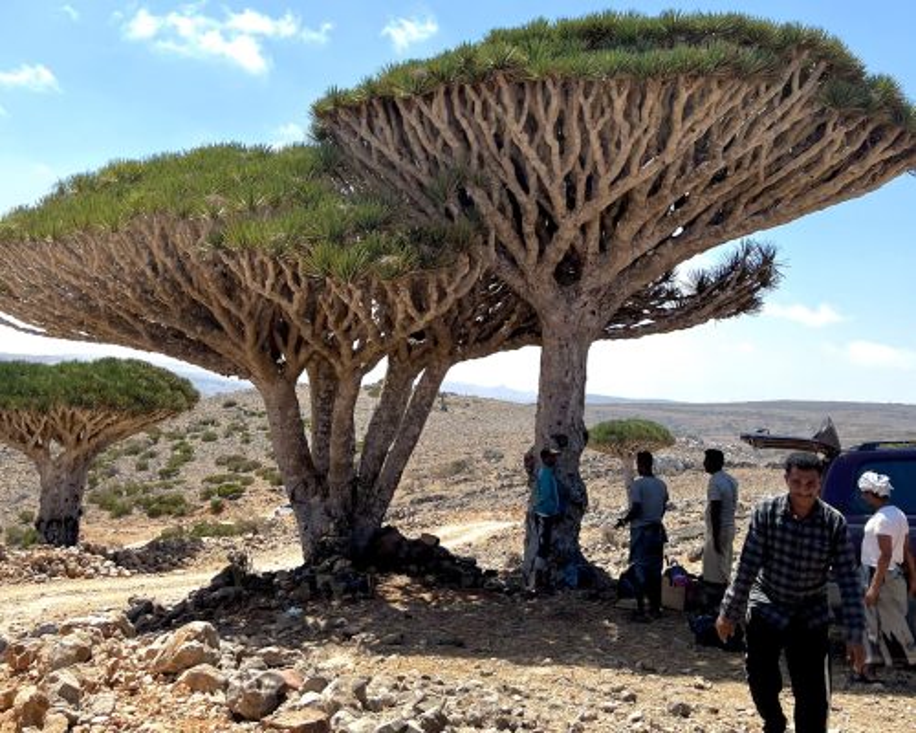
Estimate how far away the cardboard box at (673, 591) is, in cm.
811.7
